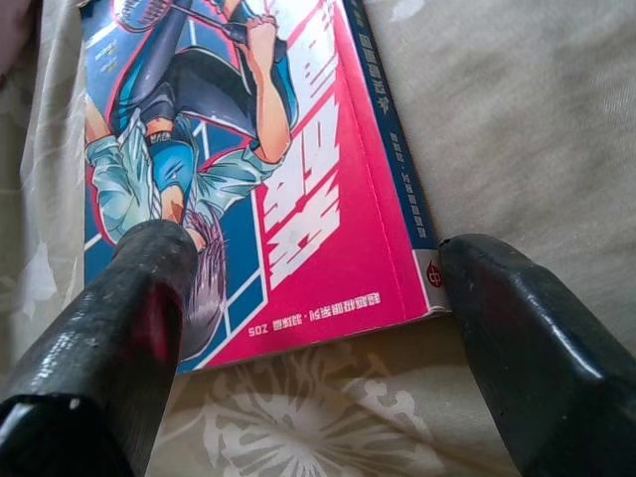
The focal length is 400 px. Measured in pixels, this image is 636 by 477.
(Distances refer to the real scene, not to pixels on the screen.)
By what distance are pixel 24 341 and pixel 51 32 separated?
20.5cm

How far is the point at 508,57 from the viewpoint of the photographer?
0.099 m

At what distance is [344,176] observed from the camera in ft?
0.375

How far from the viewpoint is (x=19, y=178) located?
0.272 metres

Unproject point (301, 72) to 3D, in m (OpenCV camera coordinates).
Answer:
(-0.005, -0.054, 0.131)

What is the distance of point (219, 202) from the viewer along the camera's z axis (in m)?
0.145

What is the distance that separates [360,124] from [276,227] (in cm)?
4.1

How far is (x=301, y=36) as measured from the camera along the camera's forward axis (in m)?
0.133

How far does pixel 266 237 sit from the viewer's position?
0.129m

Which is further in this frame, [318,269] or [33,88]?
[33,88]

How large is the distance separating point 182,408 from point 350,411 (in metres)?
0.074

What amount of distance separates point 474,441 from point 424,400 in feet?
0.049

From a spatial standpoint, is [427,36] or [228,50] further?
[228,50]

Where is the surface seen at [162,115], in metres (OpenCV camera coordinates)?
(-0.068, -0.052, 0.173)

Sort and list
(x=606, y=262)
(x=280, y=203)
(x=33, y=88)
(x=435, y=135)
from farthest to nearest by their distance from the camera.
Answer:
(x=33, y=88) > (x=280, y=203) > (x=435, y=135) > (x=606, y=262)

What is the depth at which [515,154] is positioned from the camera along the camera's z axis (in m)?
0.095

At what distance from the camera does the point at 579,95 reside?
3.52 inches

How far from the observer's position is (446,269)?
97 mm

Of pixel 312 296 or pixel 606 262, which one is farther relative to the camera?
pixel 312 296

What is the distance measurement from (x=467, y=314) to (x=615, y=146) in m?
0.048

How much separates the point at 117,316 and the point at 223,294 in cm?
7.7

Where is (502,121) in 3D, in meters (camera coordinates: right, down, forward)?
(0.046, -0.028, 0.098)

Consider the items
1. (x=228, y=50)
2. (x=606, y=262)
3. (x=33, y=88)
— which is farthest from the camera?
(x=33, y=88)
